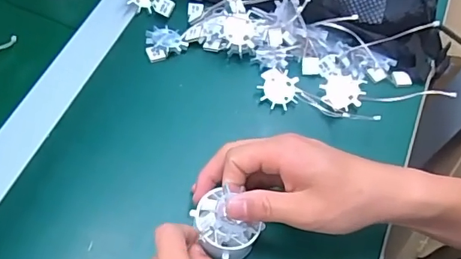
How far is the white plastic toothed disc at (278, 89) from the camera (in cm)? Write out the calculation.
Endpoints: (273, 68), (273, 108)
Real span ≈ 3.9 cm
Apparent span = 108 − 68 = 40 px
Focal length ≈ 460 px
Depth = focal length × real span ÷ apparent span = 460 × 3.9 ÷ 40 = 44.9 cm
